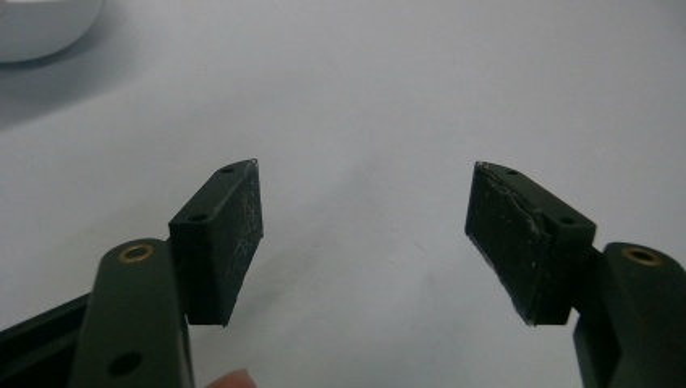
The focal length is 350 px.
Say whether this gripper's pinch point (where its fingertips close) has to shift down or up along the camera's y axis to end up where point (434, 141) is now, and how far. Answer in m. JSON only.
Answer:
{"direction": "up", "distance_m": 0.024}

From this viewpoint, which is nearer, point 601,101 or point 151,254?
point 151,254

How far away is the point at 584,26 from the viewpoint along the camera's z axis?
0.866ft

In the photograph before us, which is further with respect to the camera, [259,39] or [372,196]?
[259,39]

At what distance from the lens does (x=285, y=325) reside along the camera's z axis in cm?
13.2

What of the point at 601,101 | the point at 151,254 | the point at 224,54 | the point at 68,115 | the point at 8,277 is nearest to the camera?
the point at 151,254

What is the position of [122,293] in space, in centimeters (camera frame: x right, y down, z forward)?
(-3.9, 1.8, 6.2)

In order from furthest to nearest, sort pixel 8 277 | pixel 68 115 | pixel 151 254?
pixel 68 115, pixel 8 277, pixel 151 254

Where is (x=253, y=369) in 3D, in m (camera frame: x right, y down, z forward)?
(-0.032, 0.062, 0.124)

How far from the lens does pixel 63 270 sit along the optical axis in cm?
12.5

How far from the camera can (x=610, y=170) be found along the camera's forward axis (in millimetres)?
207

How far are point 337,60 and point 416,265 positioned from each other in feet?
0.398

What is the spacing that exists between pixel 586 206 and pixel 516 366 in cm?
10.0

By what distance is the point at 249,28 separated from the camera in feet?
0.640

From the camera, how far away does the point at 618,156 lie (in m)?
0.213

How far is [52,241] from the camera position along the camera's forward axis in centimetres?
12.8

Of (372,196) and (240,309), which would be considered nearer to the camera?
(240,309)

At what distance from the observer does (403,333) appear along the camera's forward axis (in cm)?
14.0

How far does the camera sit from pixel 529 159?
0.645ft

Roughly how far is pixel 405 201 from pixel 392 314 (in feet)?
0.174

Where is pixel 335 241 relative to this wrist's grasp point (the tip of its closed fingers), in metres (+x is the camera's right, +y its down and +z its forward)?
(-0.008, 0.025, 0.044)

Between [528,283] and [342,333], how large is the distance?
7.8cm

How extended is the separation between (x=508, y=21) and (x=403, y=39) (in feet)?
0.292

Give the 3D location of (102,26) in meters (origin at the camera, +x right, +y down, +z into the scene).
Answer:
(-0.121, -0.084, 0.175)

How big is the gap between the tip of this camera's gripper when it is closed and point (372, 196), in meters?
0.059

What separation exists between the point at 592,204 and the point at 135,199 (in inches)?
8.94

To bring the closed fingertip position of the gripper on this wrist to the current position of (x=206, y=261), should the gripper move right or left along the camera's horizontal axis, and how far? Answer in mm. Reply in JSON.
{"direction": "left", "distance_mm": 34}
